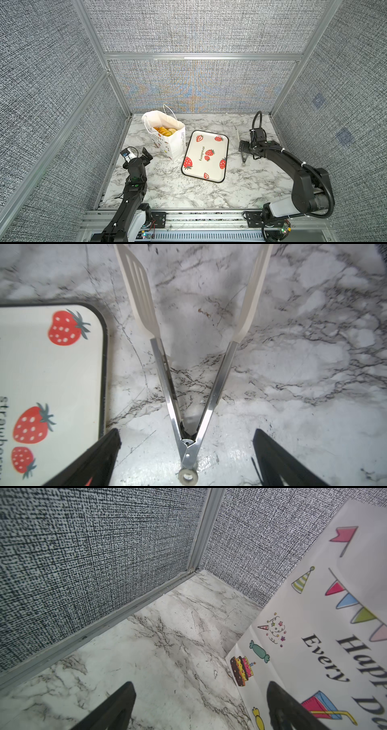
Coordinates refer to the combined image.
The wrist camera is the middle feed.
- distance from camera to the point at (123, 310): 0.20 m
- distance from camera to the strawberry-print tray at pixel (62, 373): 0.19 m
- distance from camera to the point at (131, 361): 0.19 m
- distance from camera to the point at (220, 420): 0.17 m
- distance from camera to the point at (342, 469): 0.16 m
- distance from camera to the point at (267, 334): 0.18 m
